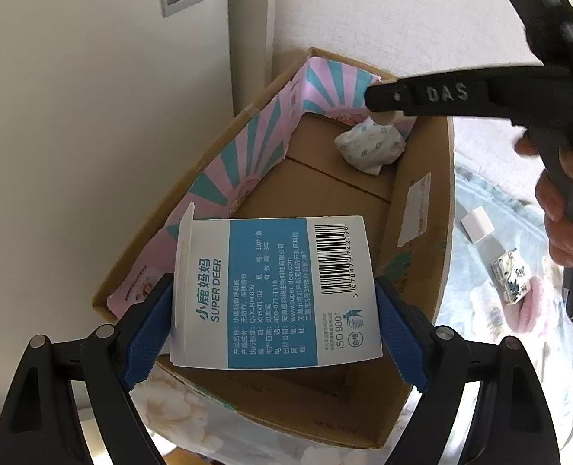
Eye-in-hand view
How far back is pixel [408, 136] relative to pixel [137, 321], as seen by the camera? No need to be exact.
=> My estimate is 200 mm.
What depth does the camera see the floral cloth @ [491, 210] at? No need to be exact.
=> Its depth is about 325 mm.
Answer this for the image: pixel [331, 354] closer to the camera than pixel [321, 376]?
=> Yes
Find which of pixel [193, 248] and pixel [415, 322] lies farther from the camera.
=> Probably pixel [193, 248].
Is pixel [340, 294] more than 200 mm from where the picture was taken?
=> No
Taking depth into account, what's the distance between pixel [193, 248] and the floral cloth @ [491, 210]? No need to be exact.
=> 422 mm or so.
